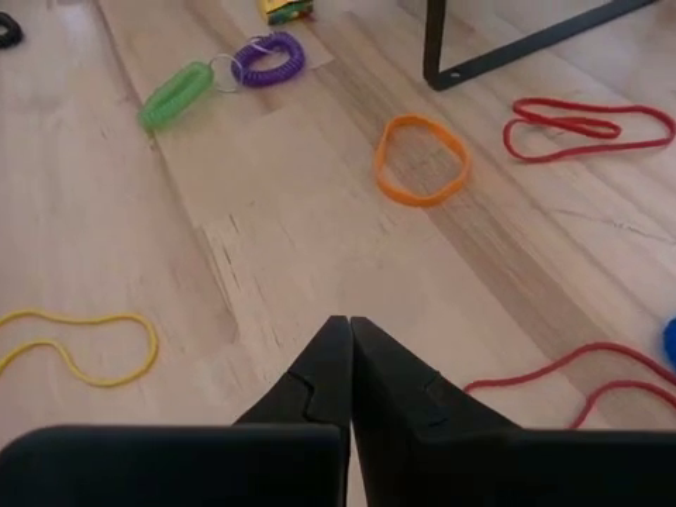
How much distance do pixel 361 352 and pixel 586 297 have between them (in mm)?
162

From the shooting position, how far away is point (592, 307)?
204 millimetres

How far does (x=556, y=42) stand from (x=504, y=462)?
1.111 feet

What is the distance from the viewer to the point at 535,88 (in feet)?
0.937

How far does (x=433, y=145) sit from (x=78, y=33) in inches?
12.66

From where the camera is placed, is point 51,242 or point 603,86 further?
point 603,86

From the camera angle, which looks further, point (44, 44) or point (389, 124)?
point (44, 44)

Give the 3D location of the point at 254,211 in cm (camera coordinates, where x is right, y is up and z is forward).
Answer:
(-4.7, 2.3, 24.9)

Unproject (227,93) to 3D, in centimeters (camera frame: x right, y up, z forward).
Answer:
(-7.6, 11.0, 30.9)

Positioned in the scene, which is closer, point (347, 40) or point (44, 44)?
point (347, 40)

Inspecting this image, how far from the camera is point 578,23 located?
0.318 meters

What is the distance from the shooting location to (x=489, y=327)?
0.663ft

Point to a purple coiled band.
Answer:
[269, 59]

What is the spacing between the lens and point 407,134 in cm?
27.3

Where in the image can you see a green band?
(176,93)

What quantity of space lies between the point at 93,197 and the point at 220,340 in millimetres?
132

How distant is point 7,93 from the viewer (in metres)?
0.335

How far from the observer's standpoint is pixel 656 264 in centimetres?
21.4

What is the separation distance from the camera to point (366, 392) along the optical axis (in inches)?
3.18
